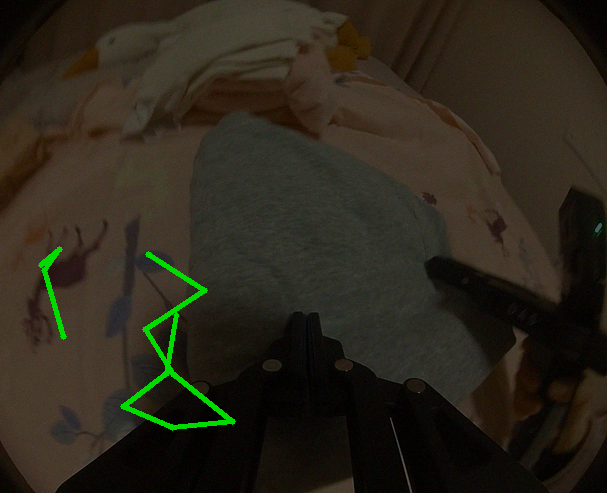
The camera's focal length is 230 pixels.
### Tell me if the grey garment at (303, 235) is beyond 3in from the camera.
Yes

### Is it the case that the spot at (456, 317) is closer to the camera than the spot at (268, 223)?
No

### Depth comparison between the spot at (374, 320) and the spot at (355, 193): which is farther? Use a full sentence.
In terms of distance to the camera, between the spot at (374, 320) and the spot at (355, 193) the larger belongs to the spot at (355, 193).

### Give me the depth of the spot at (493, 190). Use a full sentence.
By my estimate, the spot at (493, 190) is 16.9in from the camera.

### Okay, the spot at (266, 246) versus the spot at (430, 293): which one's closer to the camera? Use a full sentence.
Of the spot at (266, 246) and the spot at (430, 293), the lower depth value goes to the spot at (266, 246).

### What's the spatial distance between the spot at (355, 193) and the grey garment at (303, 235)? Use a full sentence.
The straight-line distance between the spot at (355, 193) and the grey garment at (303, 235) is 2.4in.

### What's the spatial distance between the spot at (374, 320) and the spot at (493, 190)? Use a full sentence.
The segment joining the spot at (374, 320) and the spot at (493, 190) has a length of 22.4in.

